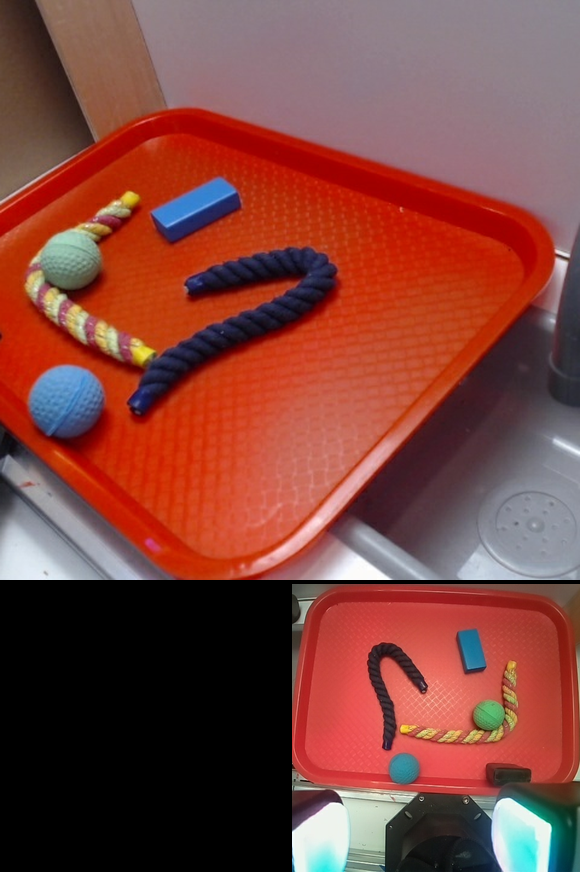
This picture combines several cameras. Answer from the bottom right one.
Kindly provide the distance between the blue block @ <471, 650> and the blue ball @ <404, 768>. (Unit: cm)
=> 19.3
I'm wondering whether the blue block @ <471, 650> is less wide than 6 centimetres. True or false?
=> true
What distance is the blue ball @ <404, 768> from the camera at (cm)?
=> 25.5
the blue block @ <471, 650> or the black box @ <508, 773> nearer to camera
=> black box
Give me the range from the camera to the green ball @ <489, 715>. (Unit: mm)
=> 252
